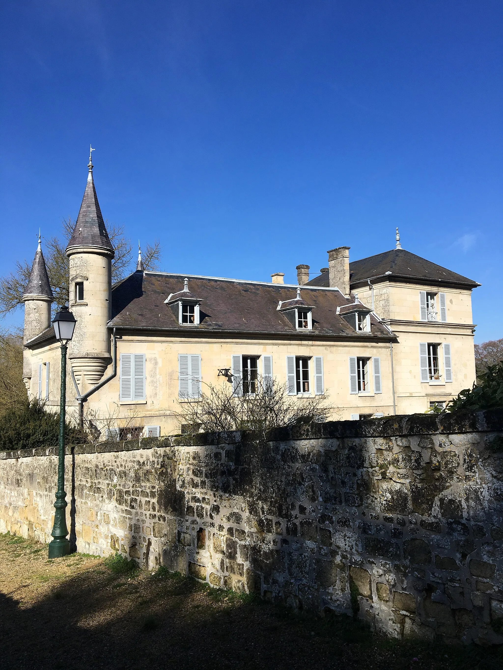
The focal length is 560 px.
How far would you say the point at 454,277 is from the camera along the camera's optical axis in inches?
1104

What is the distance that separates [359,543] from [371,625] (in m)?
0.63

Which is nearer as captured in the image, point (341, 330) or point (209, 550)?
point (209, 550)

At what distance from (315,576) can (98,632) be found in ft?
8.39

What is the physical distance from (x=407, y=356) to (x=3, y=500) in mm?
18183

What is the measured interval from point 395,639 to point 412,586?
46cm

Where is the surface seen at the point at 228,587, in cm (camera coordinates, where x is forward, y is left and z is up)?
(615, 25, -279)

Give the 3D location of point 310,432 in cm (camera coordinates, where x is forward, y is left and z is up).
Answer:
(509, -54, -89)

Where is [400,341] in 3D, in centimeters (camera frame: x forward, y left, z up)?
(2575, -687, -30)

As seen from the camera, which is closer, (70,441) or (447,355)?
(70,441)

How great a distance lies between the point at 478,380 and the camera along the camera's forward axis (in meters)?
4.81

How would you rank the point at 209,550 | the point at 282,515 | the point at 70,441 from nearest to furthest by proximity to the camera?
the point at 282,515
the point at 209,550
the point at 70,441

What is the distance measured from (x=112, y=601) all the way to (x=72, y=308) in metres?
14.1

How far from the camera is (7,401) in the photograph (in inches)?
1000

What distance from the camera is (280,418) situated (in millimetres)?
11422

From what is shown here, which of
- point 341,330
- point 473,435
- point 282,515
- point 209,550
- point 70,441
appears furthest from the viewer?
point 341,330

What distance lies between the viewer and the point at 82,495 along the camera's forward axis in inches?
392

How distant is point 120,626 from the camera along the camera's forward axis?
5.95 m

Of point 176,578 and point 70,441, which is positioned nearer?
point 176,578

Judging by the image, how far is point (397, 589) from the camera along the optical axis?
4.22 m

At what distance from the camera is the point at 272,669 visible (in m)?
4.35

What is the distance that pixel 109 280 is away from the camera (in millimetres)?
20078

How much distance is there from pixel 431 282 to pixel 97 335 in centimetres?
1651
